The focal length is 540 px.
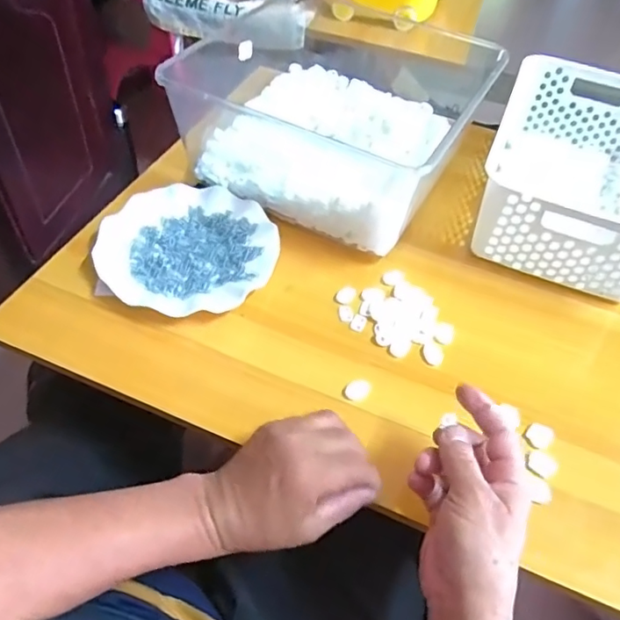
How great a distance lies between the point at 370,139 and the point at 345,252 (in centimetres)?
17.4

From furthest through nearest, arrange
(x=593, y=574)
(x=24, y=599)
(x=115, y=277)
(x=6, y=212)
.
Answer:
(x=6, y=212) → (x=115, y=277) → (x=593, y=574) → (x=24, y=599)

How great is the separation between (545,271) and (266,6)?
722 millimetres

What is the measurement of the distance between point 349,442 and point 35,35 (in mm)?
899

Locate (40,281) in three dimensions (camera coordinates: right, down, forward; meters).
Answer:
(-0.268, -0.028, 0.538)

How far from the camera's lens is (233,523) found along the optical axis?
375 millimetres

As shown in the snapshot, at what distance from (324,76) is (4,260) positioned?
0.65 m

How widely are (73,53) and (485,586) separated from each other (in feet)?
3.55

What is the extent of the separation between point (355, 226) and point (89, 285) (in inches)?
10.95

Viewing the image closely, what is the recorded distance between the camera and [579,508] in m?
0.47

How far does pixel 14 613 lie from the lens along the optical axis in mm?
317

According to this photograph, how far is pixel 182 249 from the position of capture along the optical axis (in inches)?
22.69

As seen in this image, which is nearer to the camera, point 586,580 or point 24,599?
point 24,599

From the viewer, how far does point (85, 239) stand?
1.910 feet

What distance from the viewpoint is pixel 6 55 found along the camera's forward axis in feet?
2.82

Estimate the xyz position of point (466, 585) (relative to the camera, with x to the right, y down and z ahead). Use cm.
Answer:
(9.5, 16.6, 32.7)

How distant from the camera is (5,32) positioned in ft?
2.76

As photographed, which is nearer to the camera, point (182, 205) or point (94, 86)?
point (182, 205)

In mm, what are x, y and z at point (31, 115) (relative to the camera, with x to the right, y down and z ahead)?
(-488, -340, 947)

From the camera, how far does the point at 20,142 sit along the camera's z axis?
93.8cm

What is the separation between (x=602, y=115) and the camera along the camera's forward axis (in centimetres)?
71.4

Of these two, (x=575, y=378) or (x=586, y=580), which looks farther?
(x=575, y=378)

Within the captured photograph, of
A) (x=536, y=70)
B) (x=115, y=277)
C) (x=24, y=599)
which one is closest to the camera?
(x=24, y=599)
